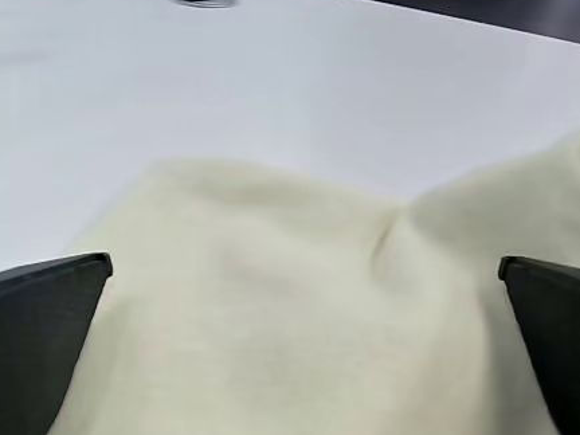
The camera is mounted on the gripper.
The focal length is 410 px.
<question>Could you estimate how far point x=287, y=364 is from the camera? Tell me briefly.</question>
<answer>Roughly 3.5 inches from the viewpoint.</answer>
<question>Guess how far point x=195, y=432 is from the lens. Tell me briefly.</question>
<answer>3.1 inches, roughly.</answer>
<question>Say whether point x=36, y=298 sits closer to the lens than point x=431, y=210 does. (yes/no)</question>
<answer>Yes.</answer>
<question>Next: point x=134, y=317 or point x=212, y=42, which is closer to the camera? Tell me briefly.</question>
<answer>It's point x=134, y=317.</answer>
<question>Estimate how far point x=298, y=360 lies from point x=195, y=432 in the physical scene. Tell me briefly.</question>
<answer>Around 1.0 inches.</answer>
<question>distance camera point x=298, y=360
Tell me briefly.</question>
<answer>About 3.5 inches from the camera.</answer>
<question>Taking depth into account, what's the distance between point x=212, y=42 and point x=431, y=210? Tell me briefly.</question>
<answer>Around 9.7 inches, point to point.</answer>
